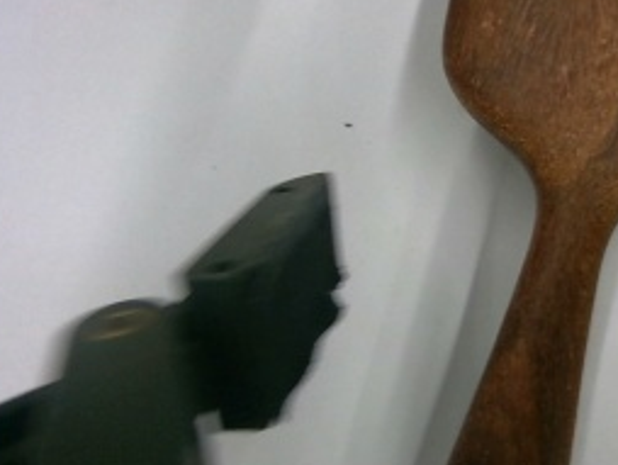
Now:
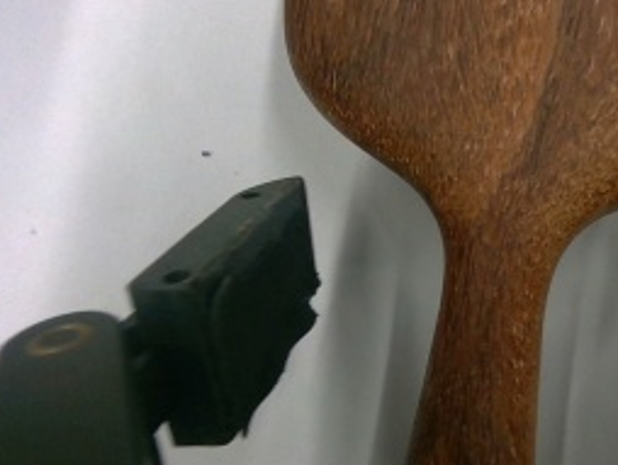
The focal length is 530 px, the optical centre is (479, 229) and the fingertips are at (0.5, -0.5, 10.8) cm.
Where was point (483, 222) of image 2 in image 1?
[572, 188]
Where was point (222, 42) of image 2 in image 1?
[371, 44]
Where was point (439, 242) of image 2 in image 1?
[532, 202]
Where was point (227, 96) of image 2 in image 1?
[369, 84]
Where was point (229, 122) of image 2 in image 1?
[368, 105]
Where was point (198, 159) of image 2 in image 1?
[341, 129]
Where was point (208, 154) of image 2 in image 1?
[349, 126]
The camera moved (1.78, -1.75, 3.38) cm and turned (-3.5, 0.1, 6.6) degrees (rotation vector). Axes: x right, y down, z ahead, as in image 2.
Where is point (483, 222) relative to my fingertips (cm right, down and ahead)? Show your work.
Same point in image 1: (572, 188)
Lens distortion: small
Corrected for the turn = (572, 188) rotated by (3.5, -0.1, -6.6) degrees = (564, 145)
Parallax in x = 564 - 483 = 81 px
Pixels from centre = 564 - 479 = 85 px
Depth = (focal length × move right - pixels from centre × move ahead) / parallax = (530 × 1.78 - 85 × 3.38) / 81 = (943.4 - 287.3) / 81 = 656.1 / 81 = 8.1 cm
Right of the camera = (x - centre x) × depth / focal length = (483 - 479) × 8.1 / 530 = 0.1 cm
Down from the camera = (y - centre y) × depth / focal length = (222 - 229) × 8.1 / 530 = -0.1 cm
From the fingertips = (right, down, depth) - fingertips = (0.1, -0.1, 8.1) - (0.5, -0.5, 10.8) = (-0.4, 0.4, -2.7) cm
Would the fingertips close on that exact spot? maybe
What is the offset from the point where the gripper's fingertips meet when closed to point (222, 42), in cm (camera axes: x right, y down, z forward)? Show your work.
Same point in image 1: (371, 44)
Lens distortion: small
Corrected for the turn = (371, 44) rotated by (3.5, -0.1, -6.6) degrees = (345, 21)
Parallax in x = 345 - 222 = 123 px
Pixels from centre = 345 - 479 = -134 px
Depth = (focal length × move right - pixels from centre × move ahead) / parallax = (530 × 1.78 - (-134) × 3.38) / 123 = (943.4 - (-452.92)) / 123 = 1396.32 / 123 = 11.4 cm
Right of the camera = (x - centre x) × depth / focal length = (222 - 479) × 11.4 / 530 = -5.5 cm
Down from the camera = (y - centre y) × depth / focal length = (42 - 229) × 11.4 / 530 = -4.0 cm
From the fingertips = (right, down, depth) - fingertips = (-5.5, -4.0, 11.4) - (0.5, -0.5, 10.8) = (-6.0, -3.5, 0.6) cm
Would the fingertips close on that exact spot? no
